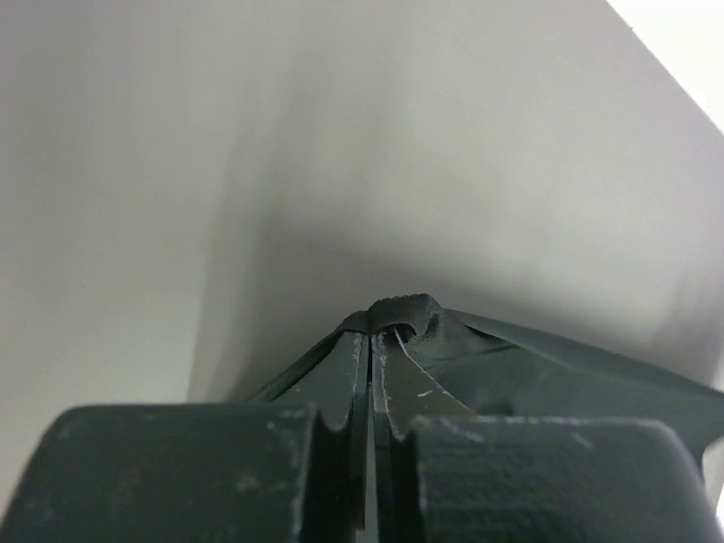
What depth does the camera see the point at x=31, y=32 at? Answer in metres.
0.125 m
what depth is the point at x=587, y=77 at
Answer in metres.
0.265 m
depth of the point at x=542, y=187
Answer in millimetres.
261 mm
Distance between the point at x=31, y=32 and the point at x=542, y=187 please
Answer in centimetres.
24.2 cm
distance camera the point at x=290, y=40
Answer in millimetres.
165 mm
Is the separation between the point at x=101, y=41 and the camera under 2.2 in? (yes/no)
no
